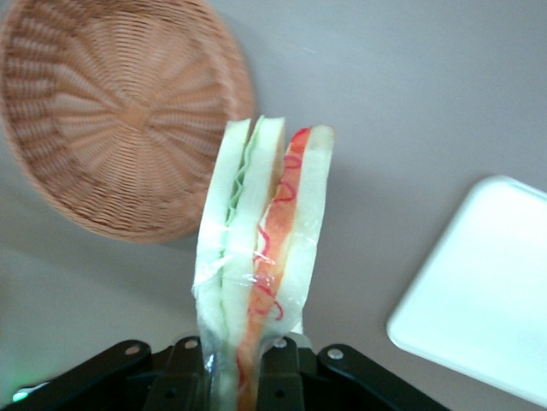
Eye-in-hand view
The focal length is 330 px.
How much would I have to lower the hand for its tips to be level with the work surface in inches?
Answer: Approx. 10.5 inches
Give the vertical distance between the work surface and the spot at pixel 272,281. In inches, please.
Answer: Approx. 11.9 inches
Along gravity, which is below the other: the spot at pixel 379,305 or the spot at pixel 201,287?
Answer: The spot at pixel 379,305
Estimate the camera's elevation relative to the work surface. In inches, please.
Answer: Approx. 15.8 inches
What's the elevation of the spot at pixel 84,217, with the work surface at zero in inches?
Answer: Approx. 1.9 inches
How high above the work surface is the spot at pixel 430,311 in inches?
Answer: Approx. 0.0 inches
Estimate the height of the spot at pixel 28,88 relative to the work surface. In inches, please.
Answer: Approx. 1.1 inches
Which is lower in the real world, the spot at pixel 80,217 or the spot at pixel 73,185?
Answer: The spot at pixel 73,185
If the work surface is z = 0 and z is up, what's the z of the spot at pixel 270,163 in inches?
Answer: Approx. 10.8 inches
